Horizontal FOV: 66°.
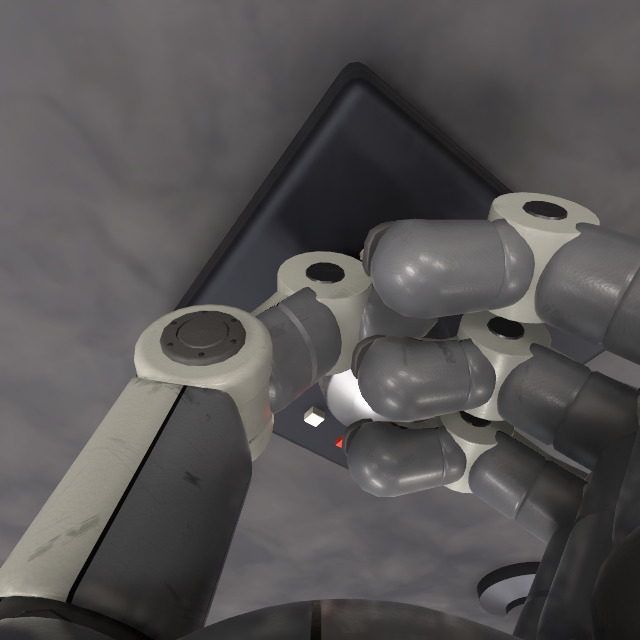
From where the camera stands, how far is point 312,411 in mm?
191

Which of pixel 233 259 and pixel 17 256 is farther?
pixel 17 256

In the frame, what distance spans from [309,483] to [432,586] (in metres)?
0.147

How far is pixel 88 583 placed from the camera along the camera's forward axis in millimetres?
62

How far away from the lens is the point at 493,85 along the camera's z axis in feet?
0.491

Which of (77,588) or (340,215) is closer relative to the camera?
(77,588)

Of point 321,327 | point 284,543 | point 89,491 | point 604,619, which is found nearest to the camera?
point 604,619

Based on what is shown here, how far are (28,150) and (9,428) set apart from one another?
156 mm

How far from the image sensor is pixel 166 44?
14.5 cm

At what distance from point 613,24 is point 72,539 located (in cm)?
17.9

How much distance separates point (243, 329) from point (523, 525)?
88mm

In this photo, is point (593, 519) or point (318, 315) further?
point (318, 315)

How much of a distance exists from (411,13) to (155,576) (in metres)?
0.149

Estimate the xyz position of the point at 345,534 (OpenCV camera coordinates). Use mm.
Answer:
(16, 134, 307)

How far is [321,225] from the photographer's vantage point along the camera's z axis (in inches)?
5.77

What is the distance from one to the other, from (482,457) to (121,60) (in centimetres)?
15.5

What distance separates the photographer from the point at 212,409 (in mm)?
90

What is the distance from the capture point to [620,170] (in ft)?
0.540

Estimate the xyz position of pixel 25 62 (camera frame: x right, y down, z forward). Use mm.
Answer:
(-89, -78, 149)

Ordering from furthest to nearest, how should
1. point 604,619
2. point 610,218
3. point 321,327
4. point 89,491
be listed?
point 610,218 → point 321,327 → point 89,491 → point 604,619

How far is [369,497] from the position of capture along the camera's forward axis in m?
0.283

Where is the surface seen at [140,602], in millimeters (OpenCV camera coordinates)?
(-23, 37, 64)

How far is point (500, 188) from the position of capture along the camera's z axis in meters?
0.149
